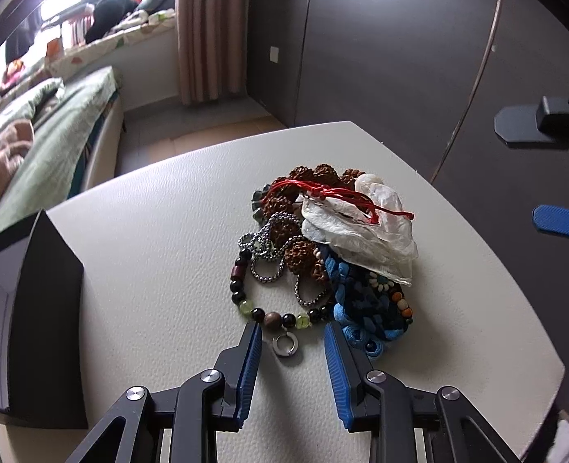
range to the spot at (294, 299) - 13 cm.
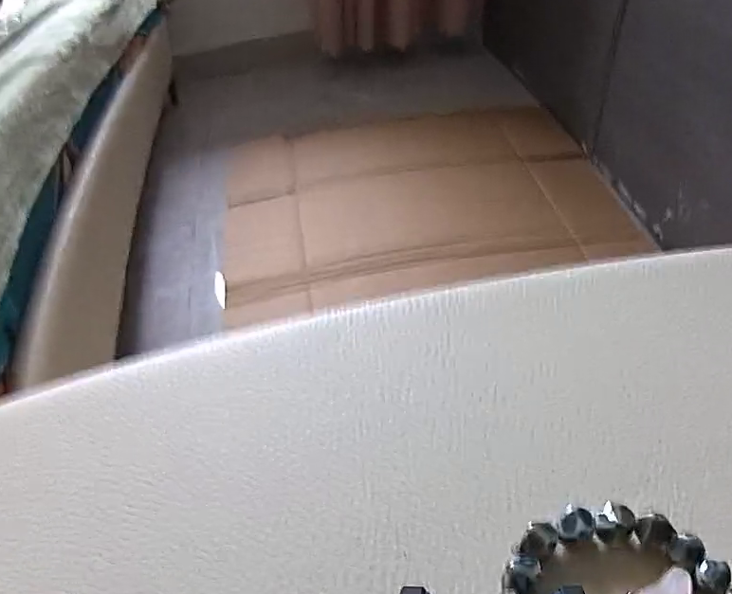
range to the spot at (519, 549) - 12 cm.
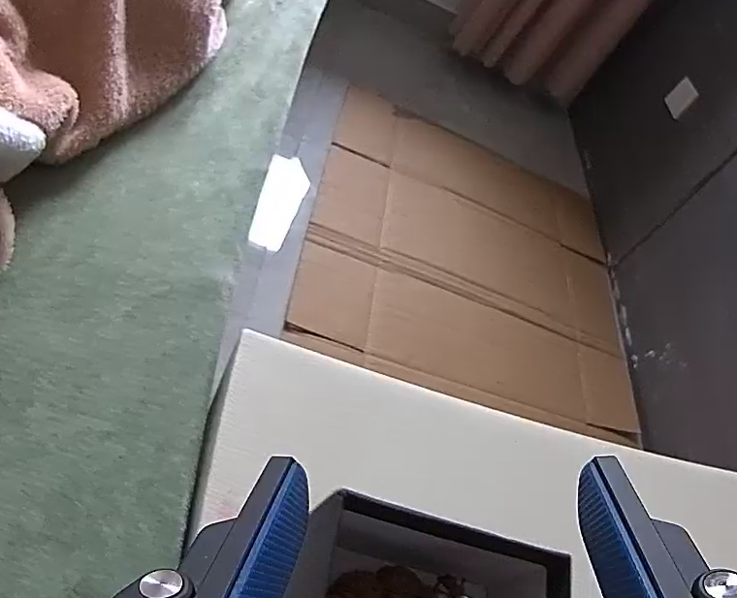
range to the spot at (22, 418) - 21 cm.
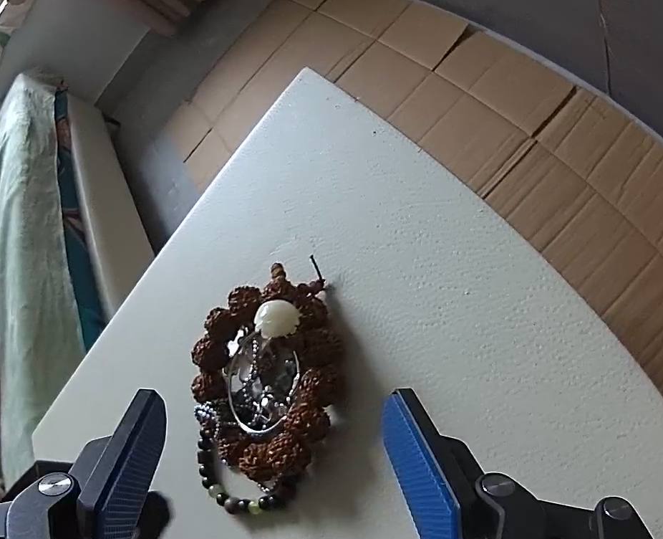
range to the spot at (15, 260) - 55 cm.
